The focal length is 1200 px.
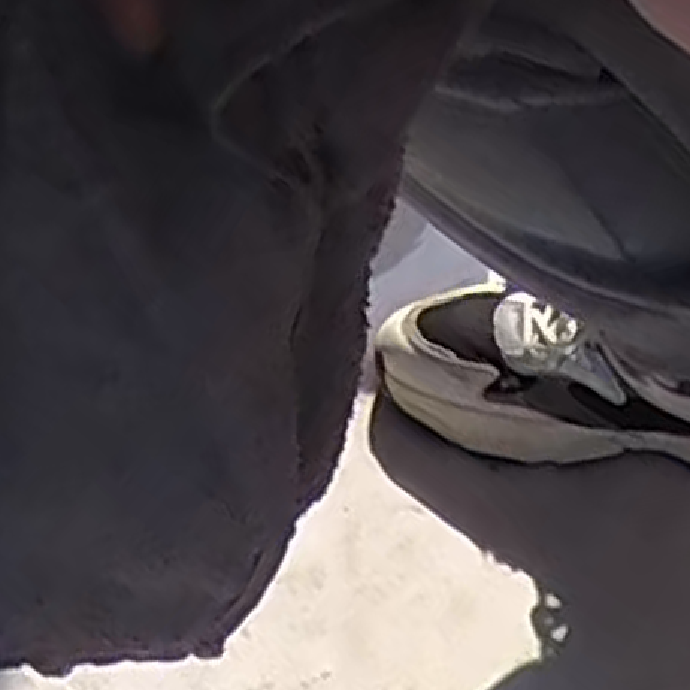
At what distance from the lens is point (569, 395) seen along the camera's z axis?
61.2cm

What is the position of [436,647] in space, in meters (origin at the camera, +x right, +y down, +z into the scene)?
(0.043, 0.144, 0.570)

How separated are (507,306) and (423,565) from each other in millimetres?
144

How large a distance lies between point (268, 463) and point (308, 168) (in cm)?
7.6

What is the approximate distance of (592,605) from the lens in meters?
0.595

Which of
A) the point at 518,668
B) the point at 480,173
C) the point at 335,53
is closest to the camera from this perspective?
the point at 335,53

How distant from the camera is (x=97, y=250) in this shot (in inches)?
10.16

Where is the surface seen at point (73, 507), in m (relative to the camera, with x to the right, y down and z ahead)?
(-0.070, 0.042, 0.306)

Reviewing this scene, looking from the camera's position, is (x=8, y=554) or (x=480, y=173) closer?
(x=8, y=554)

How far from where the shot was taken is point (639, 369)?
0.586 meters

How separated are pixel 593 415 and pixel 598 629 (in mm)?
106

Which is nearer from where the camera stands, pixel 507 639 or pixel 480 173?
pixel 480 173

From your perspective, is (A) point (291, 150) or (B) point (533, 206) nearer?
(A) point (291, 150)

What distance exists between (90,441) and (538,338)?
1.222ft

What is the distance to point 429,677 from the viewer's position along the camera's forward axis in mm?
558

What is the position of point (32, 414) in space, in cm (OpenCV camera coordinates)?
(-7.6, 1.7, 28.7)

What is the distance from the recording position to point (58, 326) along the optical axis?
26.9cm

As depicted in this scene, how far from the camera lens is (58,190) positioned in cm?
25.3

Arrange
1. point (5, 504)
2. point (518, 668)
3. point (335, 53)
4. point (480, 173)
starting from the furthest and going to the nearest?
1. point (518, 668)
2. point (480, 173)
3. point (5, 504)
4. point (335, 53)

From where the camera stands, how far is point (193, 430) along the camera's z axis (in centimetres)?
28.9

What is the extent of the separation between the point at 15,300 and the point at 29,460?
0.160ft

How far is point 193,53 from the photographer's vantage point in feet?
0.810

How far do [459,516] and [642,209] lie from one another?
0.217 metres
